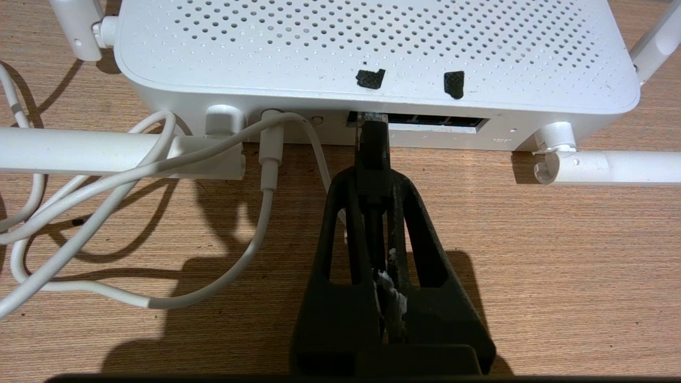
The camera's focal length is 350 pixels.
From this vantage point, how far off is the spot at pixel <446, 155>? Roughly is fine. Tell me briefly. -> Depth: 0.16 metres.
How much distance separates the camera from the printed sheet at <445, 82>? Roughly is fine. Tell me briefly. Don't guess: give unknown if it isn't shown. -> unknown
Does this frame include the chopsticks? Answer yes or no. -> No.
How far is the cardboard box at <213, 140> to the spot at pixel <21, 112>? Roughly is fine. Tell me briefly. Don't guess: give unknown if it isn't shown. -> unknown
